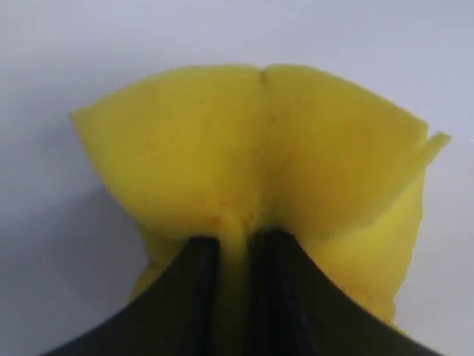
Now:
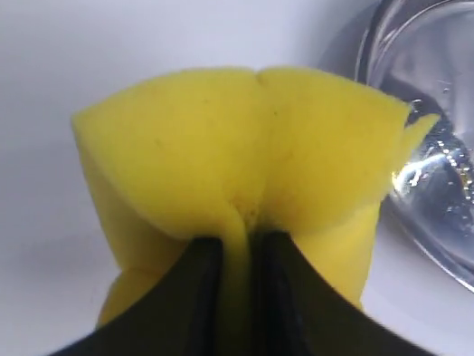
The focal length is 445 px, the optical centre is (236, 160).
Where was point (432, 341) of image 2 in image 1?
out of view
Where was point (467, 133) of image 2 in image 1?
out of view
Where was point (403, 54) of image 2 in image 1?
out of view
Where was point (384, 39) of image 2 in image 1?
out of view
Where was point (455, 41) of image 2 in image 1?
out of view
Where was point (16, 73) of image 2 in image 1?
out of view
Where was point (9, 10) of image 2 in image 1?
out of view
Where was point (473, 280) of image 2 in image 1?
out of view
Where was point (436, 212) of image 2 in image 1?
out of view
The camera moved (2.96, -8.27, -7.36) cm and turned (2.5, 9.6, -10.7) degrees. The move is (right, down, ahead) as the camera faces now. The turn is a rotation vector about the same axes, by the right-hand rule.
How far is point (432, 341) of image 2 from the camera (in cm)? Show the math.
Same point in image 1: out of view, so can't triangulate
Depth by eye: about 24.9 cm
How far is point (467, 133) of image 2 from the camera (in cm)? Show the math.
Same point in image 1: out of view, so can't triangulate
Depth by eye: about 28.3 cm
